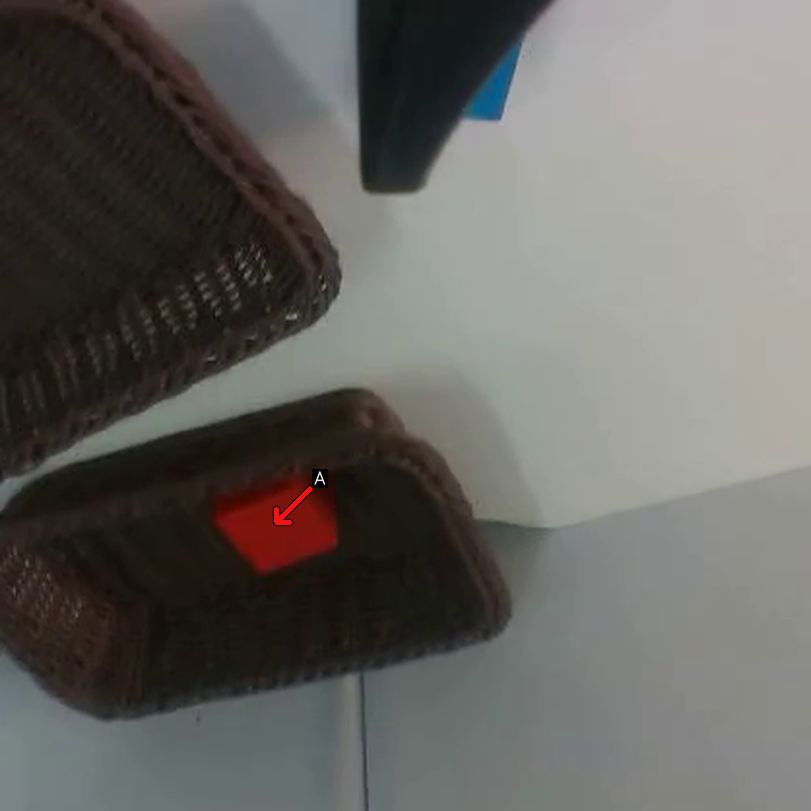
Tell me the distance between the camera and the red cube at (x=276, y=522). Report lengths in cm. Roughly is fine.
62
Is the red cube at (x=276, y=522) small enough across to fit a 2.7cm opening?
nope
